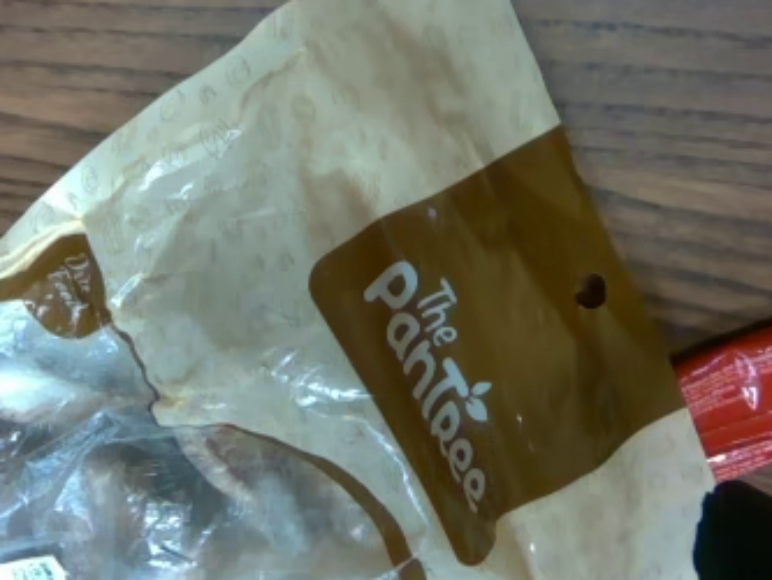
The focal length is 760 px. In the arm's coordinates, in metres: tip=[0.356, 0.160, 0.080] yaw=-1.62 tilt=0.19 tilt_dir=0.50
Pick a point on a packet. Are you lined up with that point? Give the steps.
Packet: pixel (283, 383)
Going straight down, the gripper lands at: (368, 352)
Error right in the image ~ -0.017 m
Error up in the image ~ -0.008 m
Image right, in the arm's axes = (cos(yaw), sin(yaw)) = (cos(-1.62), sin(-1.62)) = (-0.049, -0.999)
Image up, in the arm's axes = (-sin(yaw), cos(yaw)) = (0.999, -0.049)
Move = error right * image right + error up * image up = -0.017 * (-0.049, -0.999) + (-0.008) * (0.999, -0.049) = (-0.007, 0.017) m
New position = tip + move = (0.356, 0.160) + (-0.007, 0.017) = (0.349, 0.177) m
Length of the move = sqrt((-0.007)**2 + 0.017**2) = 0.018 m
Lined up (within 0.02 m)? 0.018 < 0.02, so yes
